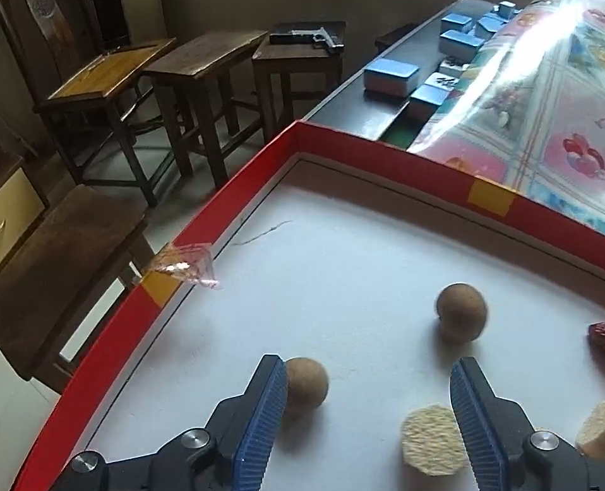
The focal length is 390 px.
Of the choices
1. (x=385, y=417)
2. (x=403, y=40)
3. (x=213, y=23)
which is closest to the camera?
(x=385, y=417)

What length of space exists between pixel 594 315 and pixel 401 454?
0.13 meters

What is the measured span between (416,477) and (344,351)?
0.208 feet

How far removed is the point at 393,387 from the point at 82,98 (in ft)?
4.25

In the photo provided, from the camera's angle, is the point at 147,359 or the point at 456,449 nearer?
the point at 456,449

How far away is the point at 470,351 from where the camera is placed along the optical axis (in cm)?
16.1

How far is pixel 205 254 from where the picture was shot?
17.7 cm

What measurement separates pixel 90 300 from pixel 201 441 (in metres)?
0.63

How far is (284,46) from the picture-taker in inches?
42.68

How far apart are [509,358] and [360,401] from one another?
7.4cm

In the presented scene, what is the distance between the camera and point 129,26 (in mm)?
1331

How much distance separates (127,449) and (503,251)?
21.7 cm

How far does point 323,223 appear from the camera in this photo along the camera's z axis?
21.6cm

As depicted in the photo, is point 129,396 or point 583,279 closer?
point 129,396

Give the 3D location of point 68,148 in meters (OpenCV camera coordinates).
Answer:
(-0.923, -0.384, 1.290)

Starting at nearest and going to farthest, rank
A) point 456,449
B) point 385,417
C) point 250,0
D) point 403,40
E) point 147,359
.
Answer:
point 456,449 → point 385,417 → point 147,359 → point 403,40 → point 250,0

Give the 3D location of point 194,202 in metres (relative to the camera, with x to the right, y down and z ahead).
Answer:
(-0.387, -0.156, 1.354)

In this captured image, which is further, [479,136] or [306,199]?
[479,136]

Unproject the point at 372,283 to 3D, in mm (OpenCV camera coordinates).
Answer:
(34, 18, 189)

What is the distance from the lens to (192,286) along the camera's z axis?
0.634 feet

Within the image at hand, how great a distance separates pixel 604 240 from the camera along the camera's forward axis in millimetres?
169

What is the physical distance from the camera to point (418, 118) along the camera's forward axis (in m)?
0.29

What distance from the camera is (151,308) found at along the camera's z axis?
0.17m
